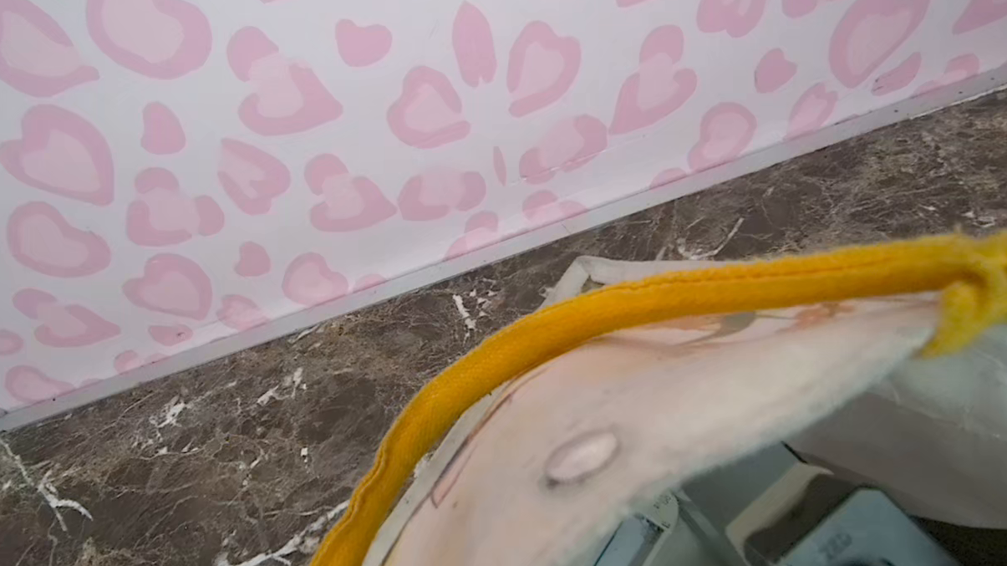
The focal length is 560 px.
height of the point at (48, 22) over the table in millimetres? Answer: ~259 mm
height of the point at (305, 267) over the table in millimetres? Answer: ~27 mm
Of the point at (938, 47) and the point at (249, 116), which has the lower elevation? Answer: The point at (938, 47)
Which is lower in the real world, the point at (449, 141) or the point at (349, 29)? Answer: The point at (449, 141)
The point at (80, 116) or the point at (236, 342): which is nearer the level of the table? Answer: The point at (236, 342)
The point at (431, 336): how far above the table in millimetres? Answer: ~0 mm
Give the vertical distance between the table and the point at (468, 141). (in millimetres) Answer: ~88 mm
